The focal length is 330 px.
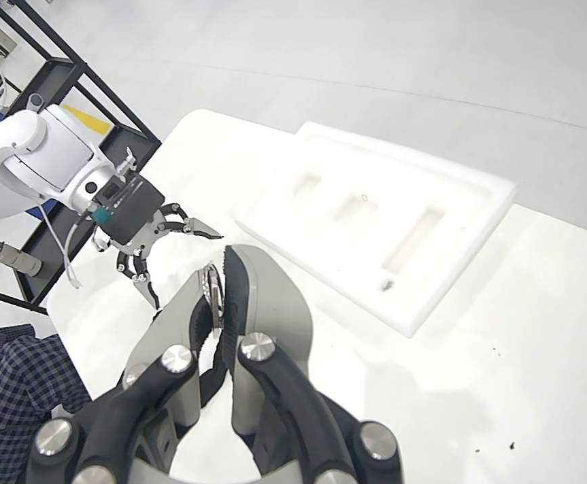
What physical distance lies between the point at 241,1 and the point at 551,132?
199.1 cm

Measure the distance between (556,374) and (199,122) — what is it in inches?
29.00

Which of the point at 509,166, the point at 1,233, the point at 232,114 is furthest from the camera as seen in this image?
the point at 1,233

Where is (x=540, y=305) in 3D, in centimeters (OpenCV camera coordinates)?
(25.9, 6.7, 37.7)

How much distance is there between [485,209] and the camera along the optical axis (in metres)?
0.403

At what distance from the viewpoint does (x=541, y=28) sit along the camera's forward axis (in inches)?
49.63

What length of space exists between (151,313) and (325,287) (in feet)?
1.025

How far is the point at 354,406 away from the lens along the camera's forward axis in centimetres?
38.3

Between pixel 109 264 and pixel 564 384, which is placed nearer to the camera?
pixel 564 384

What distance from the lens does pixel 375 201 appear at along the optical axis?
462 millimetres

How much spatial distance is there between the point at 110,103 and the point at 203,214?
2.145 m

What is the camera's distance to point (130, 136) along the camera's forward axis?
121.5 centimetres

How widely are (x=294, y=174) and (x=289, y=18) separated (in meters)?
1.742

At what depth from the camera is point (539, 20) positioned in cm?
127.9

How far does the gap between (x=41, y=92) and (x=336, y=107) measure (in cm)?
110.8

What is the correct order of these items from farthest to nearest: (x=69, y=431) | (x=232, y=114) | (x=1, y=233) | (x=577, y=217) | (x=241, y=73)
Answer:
1. (x=1, y=233)
2. (x=241, y=73)
3. (x=232, y=114)
4. (x=577, y=217)
5. (x=69, y=431)

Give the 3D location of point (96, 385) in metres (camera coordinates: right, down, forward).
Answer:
(-0.349, 0.255, 0.505)

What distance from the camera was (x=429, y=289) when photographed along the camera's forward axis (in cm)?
38.2

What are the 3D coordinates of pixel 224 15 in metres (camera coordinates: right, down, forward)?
(-0.461, -1.517, 2.173)

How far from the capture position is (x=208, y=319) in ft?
0.351

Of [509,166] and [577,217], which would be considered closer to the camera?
[577,217]

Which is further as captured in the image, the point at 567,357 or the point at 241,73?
the point at 241,73

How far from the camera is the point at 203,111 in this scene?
0.743 m
